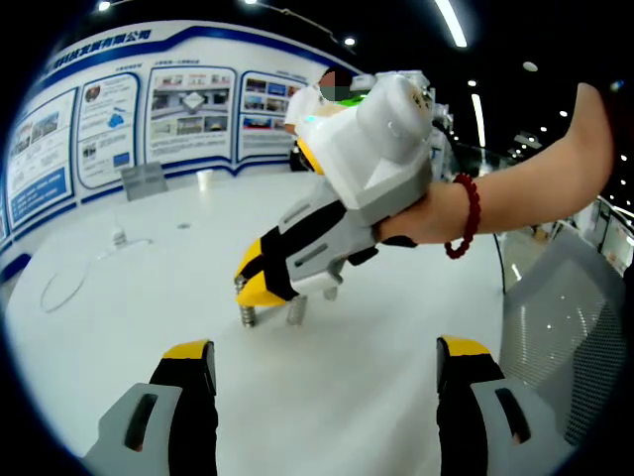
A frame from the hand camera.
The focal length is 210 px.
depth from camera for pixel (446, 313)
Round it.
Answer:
Looks like 22 centimeters.
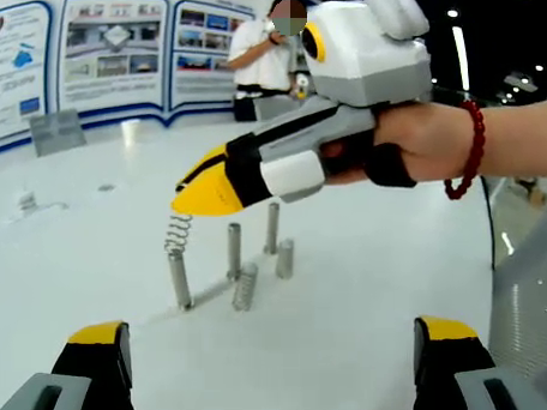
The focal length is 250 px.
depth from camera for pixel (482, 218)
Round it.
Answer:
Looks like 41 centimeters.
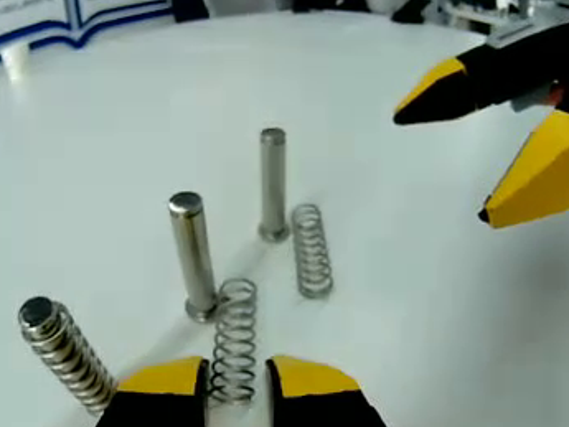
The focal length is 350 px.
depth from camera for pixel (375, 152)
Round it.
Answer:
Looks like 26 centimeters.
